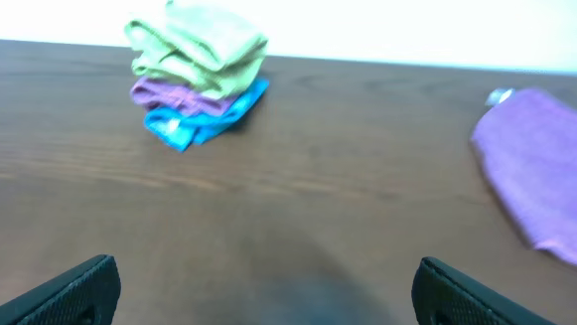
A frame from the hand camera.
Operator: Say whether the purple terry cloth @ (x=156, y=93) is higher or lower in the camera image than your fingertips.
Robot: higher
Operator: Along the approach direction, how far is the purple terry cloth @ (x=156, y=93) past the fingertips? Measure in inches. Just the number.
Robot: 11.2
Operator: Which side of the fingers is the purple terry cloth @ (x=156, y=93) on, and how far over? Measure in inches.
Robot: 4.7 left
